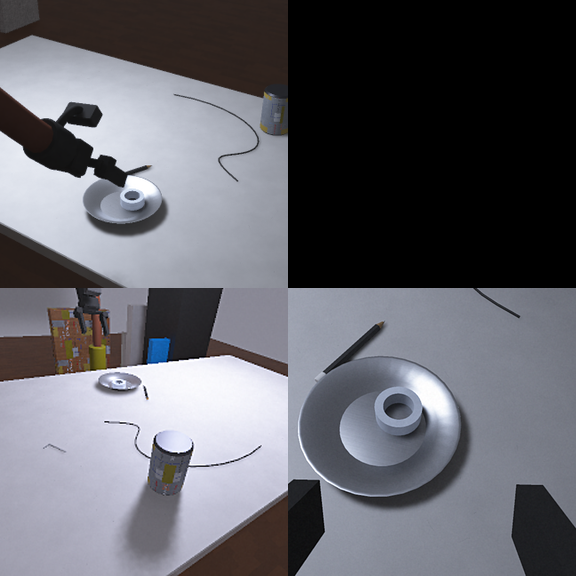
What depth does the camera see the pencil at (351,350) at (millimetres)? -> 342 mm.
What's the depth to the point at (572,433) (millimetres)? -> 332 mm.
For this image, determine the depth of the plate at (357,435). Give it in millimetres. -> 299 mm.
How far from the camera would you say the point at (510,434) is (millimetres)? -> 323 mm.
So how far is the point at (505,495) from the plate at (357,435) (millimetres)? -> 165 mm.
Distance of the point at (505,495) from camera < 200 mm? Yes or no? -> No.
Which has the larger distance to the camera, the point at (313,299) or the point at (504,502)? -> The point at (313,299).
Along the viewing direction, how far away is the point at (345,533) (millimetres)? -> 259 mm.
